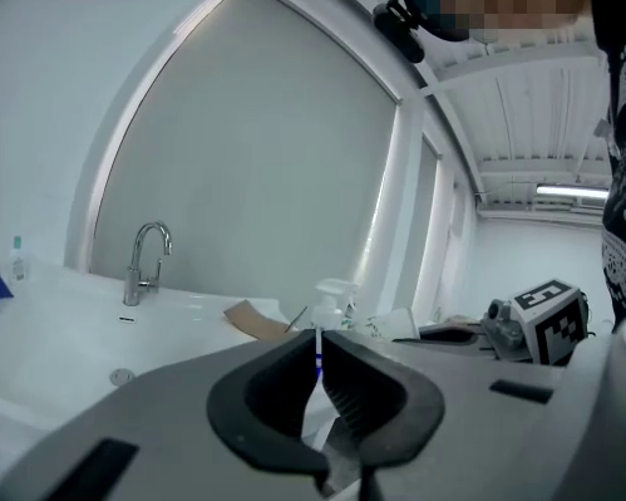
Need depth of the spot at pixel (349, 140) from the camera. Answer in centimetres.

115.0 cm

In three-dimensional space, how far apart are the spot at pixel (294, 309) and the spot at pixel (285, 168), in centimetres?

79.6 cm

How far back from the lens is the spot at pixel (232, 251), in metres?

0.842 m

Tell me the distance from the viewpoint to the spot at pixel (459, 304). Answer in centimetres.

273.3 cm

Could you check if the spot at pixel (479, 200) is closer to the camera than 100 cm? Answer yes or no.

no

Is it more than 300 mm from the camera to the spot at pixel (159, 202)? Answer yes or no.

yes

